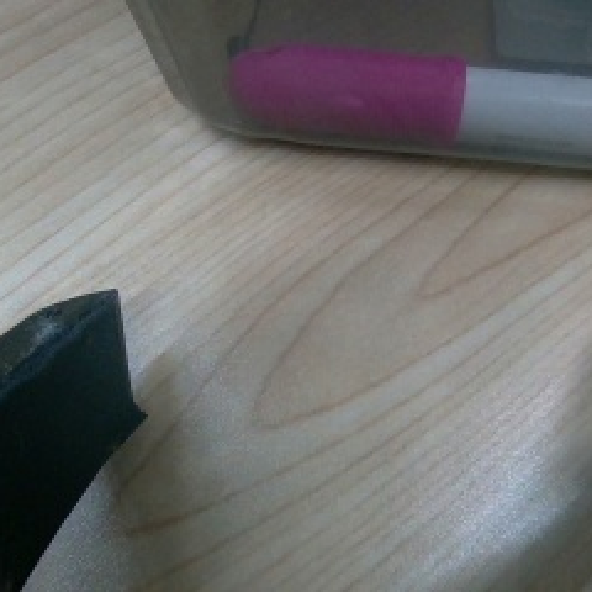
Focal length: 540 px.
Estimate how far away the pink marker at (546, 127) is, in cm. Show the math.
True span ~ 1.7 cm
Edge pixels: (543, 160), (553, 74)
Span in pixels = sqrt((553 - 543)**2 + (160 - 74)**2) = 87 px
Distance = focal length * true span / span in pixels = 540 * 1.7 / 87 = 10.6 cm
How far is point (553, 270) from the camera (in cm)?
11.1
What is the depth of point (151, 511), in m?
0.09
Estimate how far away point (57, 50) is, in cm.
13.4
